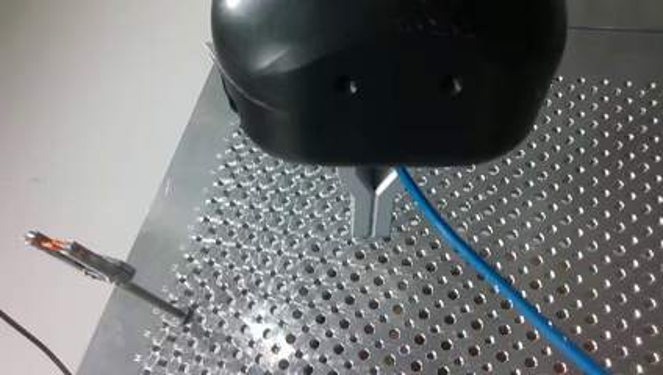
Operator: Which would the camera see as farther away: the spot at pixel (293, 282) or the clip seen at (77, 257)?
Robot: The spot at pixel (293, 282).
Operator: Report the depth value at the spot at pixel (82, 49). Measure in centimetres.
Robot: 60.8 cm.
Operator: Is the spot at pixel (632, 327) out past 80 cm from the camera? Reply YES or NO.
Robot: NO.
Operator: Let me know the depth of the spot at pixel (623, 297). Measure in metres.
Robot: 0.358 m.
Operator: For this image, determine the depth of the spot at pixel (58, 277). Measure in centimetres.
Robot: 44.9 cm.
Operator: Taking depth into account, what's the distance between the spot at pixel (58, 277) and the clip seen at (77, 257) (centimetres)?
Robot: 22.6 cm.
